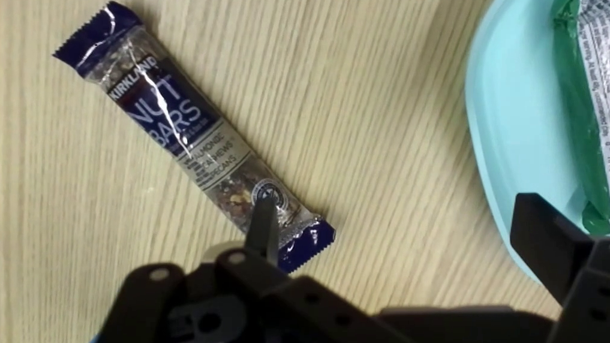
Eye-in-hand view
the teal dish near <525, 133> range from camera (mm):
231
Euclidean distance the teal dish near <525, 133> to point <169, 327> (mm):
205
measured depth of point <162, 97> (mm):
213
